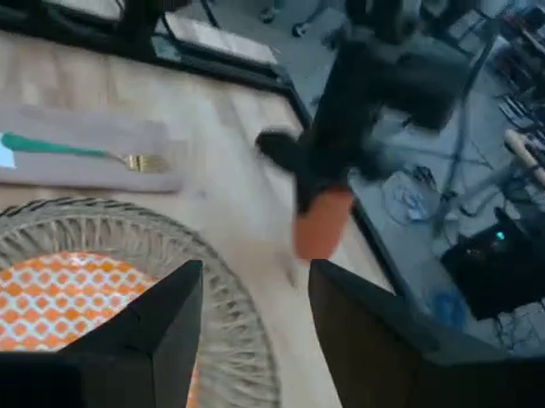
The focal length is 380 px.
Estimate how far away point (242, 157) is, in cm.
63.3
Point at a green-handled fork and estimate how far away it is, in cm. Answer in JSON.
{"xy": [146, 163], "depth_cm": 50.7}
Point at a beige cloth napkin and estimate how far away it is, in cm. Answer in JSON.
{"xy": [120, 134], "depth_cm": 51.0}
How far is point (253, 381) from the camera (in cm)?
41.0
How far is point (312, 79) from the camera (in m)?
3.08
